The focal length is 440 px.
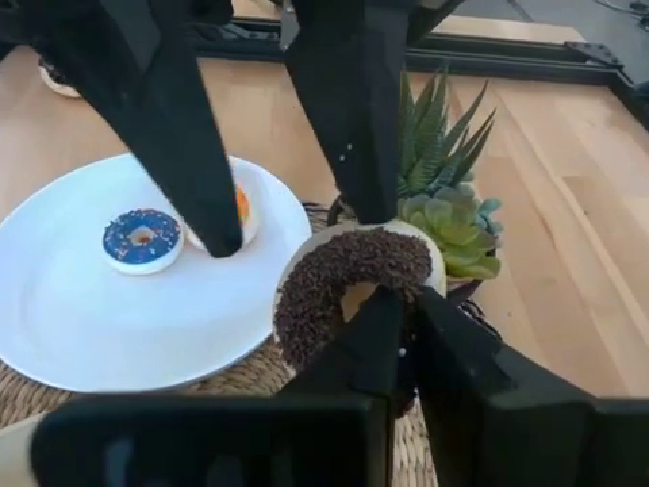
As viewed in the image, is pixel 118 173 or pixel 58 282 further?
pixel 118 173

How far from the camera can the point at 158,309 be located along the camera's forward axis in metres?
0.279

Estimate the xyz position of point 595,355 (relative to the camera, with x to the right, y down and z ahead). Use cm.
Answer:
(18.2, 7.5, 28.1)

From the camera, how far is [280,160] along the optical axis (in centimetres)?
40.1

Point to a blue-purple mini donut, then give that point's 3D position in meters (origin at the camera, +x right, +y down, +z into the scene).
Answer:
[141, 237], at (-0.120, -0.004, 0.300)

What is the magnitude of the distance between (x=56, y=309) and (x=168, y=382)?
0.094 meters

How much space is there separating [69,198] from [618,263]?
0.423 metres

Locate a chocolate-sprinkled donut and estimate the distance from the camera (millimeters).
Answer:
(353,277), 107 millimeters

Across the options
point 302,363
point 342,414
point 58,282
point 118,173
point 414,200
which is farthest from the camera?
point 118,173

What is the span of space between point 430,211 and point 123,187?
0.760 feet

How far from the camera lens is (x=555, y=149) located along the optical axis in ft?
1.452

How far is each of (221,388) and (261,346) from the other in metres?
0.033

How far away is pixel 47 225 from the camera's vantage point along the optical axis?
0.312 metres

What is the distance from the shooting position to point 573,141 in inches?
17.90

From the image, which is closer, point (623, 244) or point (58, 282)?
point (58, 282)

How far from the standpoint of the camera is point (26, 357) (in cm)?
24.2

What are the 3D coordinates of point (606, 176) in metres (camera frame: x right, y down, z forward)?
(0.281, -0.067, 0.415)

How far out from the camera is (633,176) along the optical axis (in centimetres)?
41.9

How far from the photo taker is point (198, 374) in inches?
9.36
